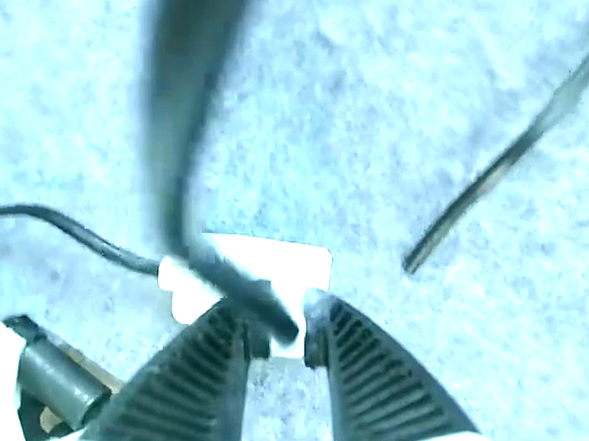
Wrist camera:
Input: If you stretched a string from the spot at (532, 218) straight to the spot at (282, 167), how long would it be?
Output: 78 mm
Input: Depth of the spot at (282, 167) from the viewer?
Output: 157 mm
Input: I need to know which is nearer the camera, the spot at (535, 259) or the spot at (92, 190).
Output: The spot at (535, 259)
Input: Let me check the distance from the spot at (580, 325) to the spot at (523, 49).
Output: 84 mm
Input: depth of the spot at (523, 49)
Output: 140 mm
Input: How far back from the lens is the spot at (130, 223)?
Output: 168 mm
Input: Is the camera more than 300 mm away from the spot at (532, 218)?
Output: No
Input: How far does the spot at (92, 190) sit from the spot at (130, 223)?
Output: 18 mm
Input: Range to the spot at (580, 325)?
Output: 142 mm
